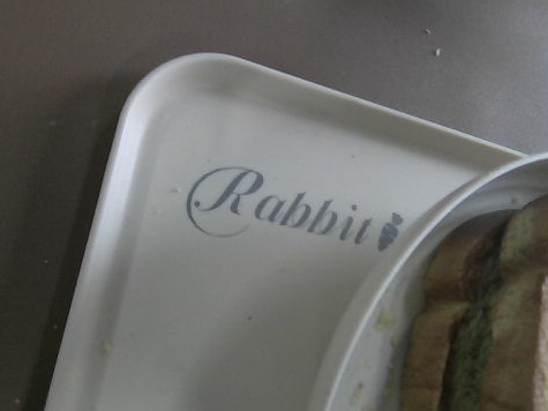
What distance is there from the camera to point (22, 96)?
182 millimetres

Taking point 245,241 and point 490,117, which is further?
point 490,117

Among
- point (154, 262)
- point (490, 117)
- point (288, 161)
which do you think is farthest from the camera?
point (490, 117)

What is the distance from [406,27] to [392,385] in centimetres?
15.4

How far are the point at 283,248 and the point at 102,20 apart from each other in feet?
0.353

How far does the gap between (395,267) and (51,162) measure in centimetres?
11.9

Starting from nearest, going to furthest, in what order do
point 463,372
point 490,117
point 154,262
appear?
point 463,372 → point 154,262 → point 490,117

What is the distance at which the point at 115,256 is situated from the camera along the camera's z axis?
0.599 feet

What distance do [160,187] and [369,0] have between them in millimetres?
125

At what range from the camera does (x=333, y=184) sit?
216 mm

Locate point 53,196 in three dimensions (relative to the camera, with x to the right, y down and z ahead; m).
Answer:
(-0.075, -0.003, 0.180)

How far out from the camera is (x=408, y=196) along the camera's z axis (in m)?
0.228

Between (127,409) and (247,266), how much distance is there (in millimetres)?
64

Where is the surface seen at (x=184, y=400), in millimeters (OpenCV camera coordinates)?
(-31, 67, 184)

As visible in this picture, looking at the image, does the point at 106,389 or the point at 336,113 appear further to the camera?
the point at 336,113

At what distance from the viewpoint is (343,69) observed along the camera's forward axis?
0.227 m

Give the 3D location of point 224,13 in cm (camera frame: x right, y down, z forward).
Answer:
(-2.0, -7.6, 21.2)

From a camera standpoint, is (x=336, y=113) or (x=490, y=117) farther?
(x=490, y=117)

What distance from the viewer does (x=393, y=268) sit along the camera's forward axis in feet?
0.540

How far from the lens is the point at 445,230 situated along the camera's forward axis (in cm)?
18.6

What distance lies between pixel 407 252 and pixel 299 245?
2.01 inches

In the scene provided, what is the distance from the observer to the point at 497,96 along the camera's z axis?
254 millimetres

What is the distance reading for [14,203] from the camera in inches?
6.92
